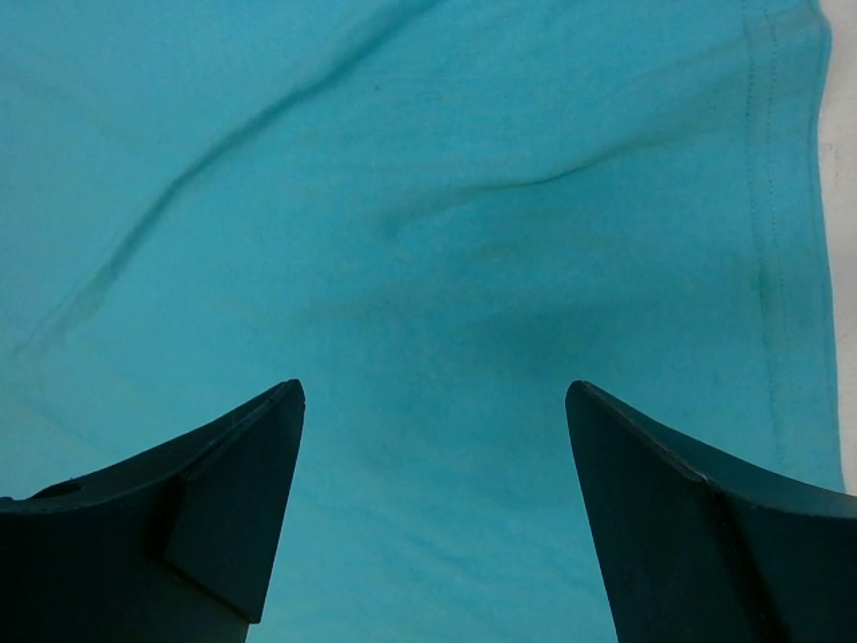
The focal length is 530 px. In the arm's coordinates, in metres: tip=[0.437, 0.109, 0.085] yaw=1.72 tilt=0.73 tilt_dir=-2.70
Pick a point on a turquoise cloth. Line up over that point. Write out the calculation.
Turquoise cloth: pixel (438, 213)
Where the gripper would land: (479, 343)
Offset right in the picture ≈ -0.016 m
Offset up in the picture ≈ 0.052 m
Picture right, in the arm's axes = (cos(yaw), sin(yaw)) = (cos(1.72), sin(1.72)) = (-0.149, 0.989)
Picture up, in the arm's axes = (-sin(yaw), cos(yaw)) = (-0.989, -0.149)
Move = offset right · picture right + offset up · picture up = -0.016 · (-0.149, 0.989) + 0.052 · (-0.989, -0.149) = (-0.049, -0.024) m
New position = tip + move = (0.437, 0.109) + (-0.049, -0.024) = (0.388, 0.085) m
Length of the move = √((-0.049)² + (-0.024)²) = 0.055 m
Lined up before moving (within 0.02 m)? 0.055 ≥ 0.02, so no
